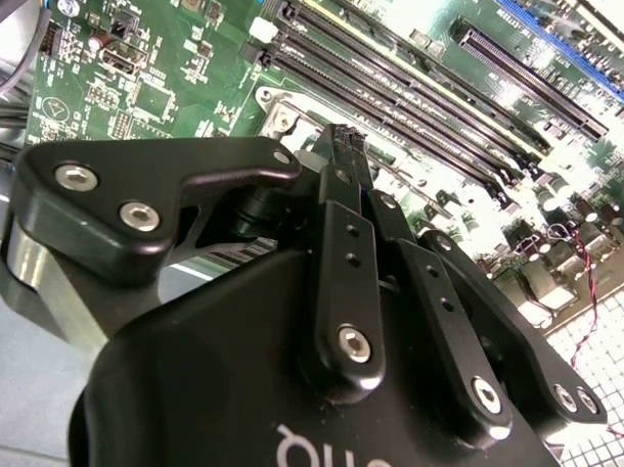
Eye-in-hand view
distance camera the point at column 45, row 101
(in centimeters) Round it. Maybe 19 cm.
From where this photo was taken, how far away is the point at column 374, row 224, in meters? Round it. About 0.12 m.
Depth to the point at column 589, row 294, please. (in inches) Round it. Approximately 9 in.
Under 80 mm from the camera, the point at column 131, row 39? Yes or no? No.
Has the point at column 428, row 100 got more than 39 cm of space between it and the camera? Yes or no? No.
